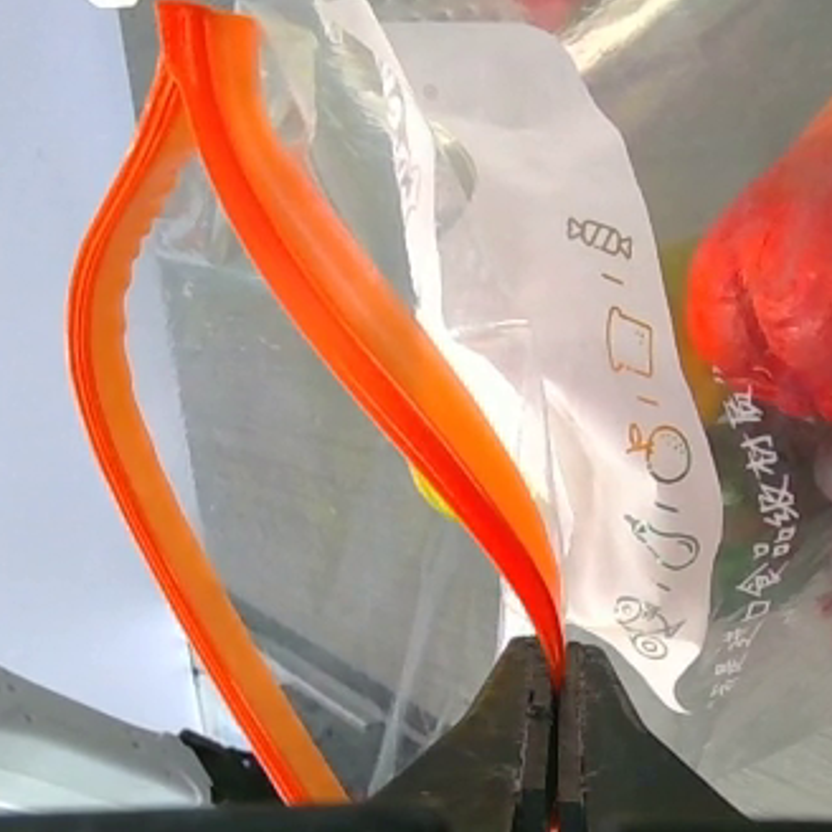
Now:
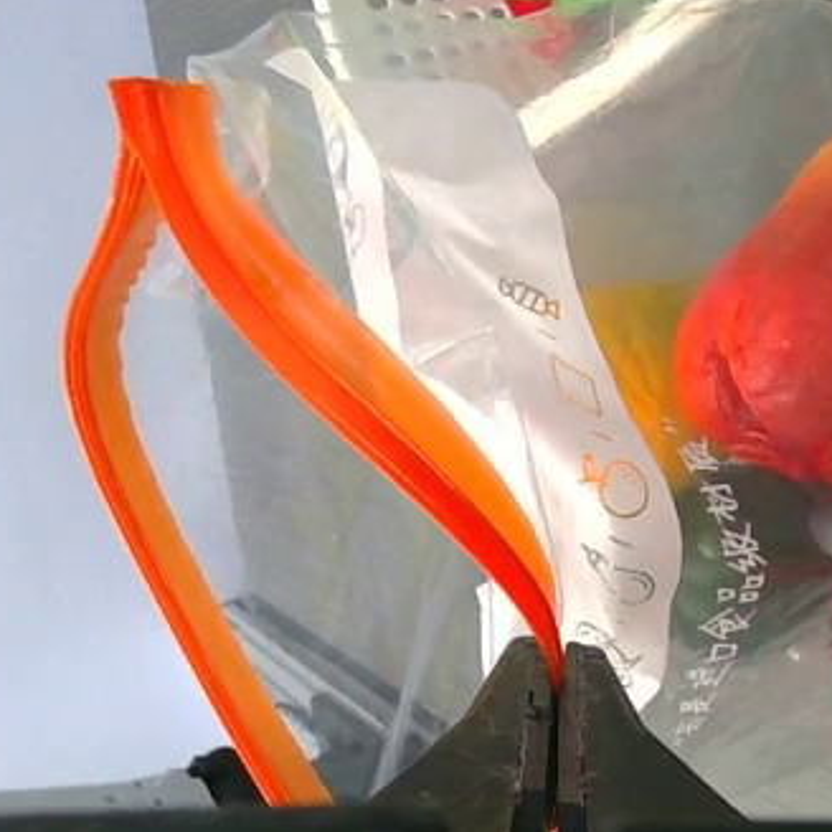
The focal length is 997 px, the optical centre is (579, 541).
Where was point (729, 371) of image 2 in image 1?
[750, 301]
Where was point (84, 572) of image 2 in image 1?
[43, 563]
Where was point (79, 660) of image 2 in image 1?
[36, 654]
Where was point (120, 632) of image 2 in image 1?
[78, 626]
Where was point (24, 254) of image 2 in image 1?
out of view
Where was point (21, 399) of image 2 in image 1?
out of view
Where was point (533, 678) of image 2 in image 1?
on the gripper
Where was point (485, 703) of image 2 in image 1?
on the gripper
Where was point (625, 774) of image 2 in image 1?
on the gripper
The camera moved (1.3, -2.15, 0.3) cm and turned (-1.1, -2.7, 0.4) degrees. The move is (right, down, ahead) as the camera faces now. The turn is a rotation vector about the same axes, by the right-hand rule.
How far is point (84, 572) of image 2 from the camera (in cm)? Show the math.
Same point in image 1: (43, 563)
Lens distortion: small
Without the rotation = (43, 563) rotated by (1.1, 2.7, -0.4) degrees = (102, 547)
Shift in y = 547 - 572 = -25 px
Pixels from centre = 547 - 541 = 6 px
Depth = (focal length · move down - pixels from centre · move ahead) / shift = (997 · (-2.15) - 6 · 0.3) / (-25) = (-2143.55 - 1.8) / (-25) = -2145.35 / (-25) = 85.8 cm
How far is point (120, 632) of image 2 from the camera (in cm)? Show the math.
Same point in image 1: (78, 626)
Lens distortion: small
Without the rotation = (78, 626) rotated by (1.1, 2.7, -0.4) degrees = (137, 608)
Shift in y = 608 - 632 = -24 px
Pixels from centre = 608 - 541 = 67 px
Depth = (focal length · move down - pixels from centre · move ahead) / shift = (997 · (-2.15) - 67 · 0.3) / (-24) = (-2143.55 - 20.1) / (-24) = -2163.65 / (-24) = 90.2 cm
